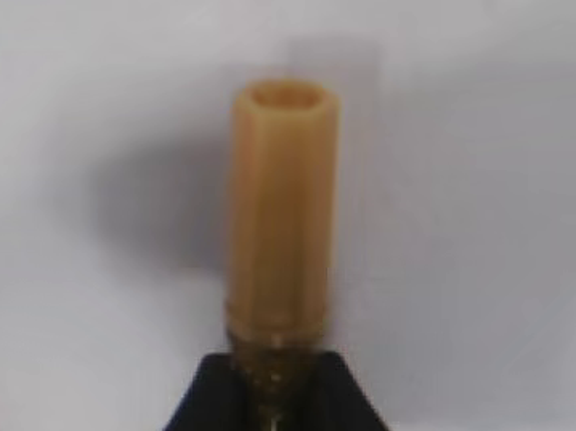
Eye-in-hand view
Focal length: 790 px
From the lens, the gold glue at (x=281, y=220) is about 0.09 m away.
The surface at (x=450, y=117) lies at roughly 0.10 m from the camera.
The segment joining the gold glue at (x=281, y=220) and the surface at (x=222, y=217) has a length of 0.02 m.
